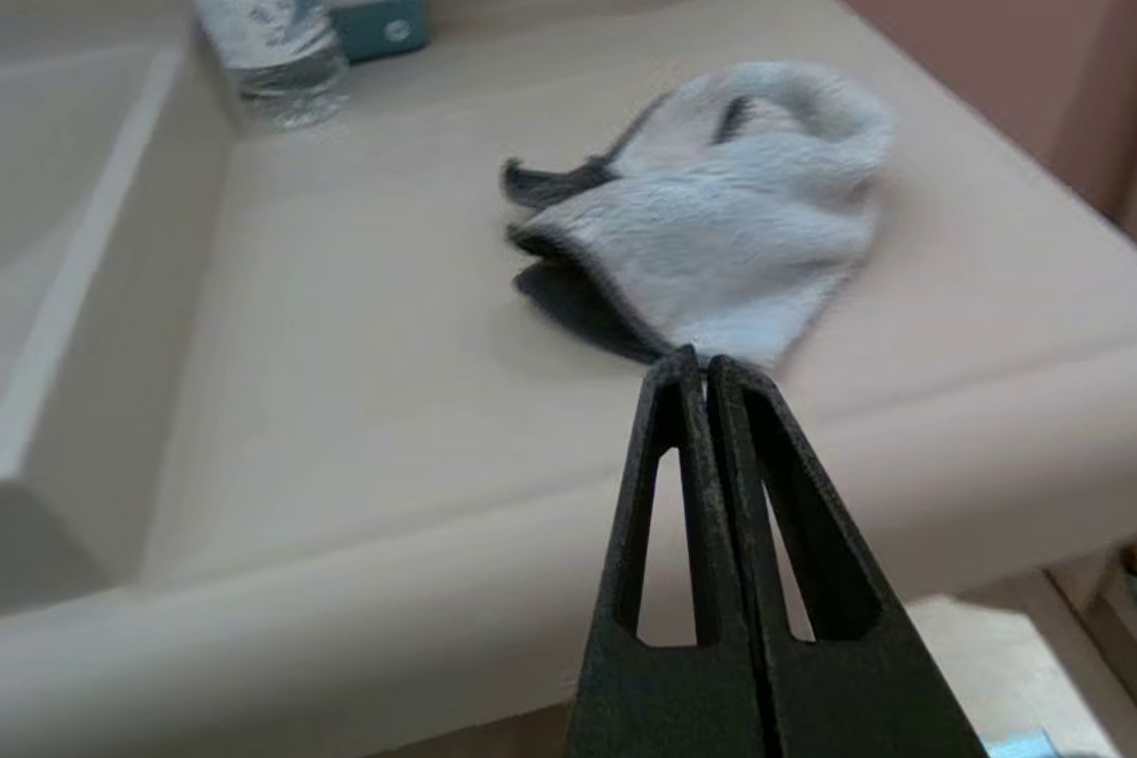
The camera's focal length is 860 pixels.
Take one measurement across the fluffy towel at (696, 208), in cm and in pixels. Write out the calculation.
Actual size ~ 15.1 cm
Endpoints: (507, 196), (876, 221)
Apparent size = sqrt((876 - 507)**2 + (221 - 196)**2) = 370 px
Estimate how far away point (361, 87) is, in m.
0.506
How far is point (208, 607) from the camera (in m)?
0.257
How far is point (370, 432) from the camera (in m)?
0.302
